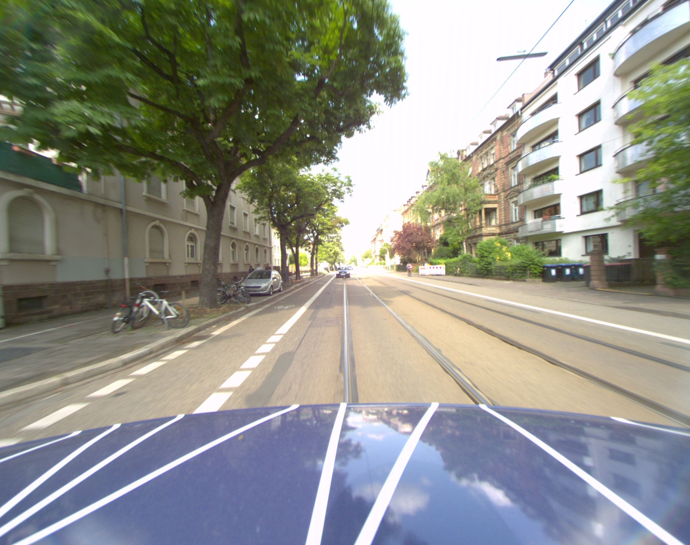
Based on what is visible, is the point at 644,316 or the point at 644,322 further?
the point at 644,316

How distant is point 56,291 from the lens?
330 inches

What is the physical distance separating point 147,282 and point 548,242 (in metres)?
30.4

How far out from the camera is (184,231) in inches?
603

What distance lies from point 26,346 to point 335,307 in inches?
322

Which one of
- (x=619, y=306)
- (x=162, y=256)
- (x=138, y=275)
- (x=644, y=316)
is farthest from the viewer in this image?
(x=162, y=256)

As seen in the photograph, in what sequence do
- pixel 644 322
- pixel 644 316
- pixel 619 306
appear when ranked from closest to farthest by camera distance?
1. pixel 644 322
2. pixel 644 316
3. pixel 619 306

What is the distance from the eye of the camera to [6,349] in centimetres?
574

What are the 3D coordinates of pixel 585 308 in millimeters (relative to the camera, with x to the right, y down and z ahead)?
(8065, 1192, 9129)

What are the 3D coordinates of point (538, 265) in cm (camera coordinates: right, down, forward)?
(1179, -41, 1653)

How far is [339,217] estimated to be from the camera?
1483 inches

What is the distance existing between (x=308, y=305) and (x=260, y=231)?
2022 centimetres

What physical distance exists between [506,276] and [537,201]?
9244 millimetres

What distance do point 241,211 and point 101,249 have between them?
14.5 m

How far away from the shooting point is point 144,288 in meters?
12.0

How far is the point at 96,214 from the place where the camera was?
9.86 m

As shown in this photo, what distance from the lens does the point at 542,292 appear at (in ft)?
42.9

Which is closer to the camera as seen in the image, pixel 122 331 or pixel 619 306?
pixel 122 331

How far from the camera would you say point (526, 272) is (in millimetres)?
16981

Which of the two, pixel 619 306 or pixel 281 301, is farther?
pixel 281 301

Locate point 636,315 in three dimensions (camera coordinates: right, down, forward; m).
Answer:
(8.37, 1.23, 7.84)

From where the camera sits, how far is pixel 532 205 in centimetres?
2422

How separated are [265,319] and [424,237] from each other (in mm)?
39309
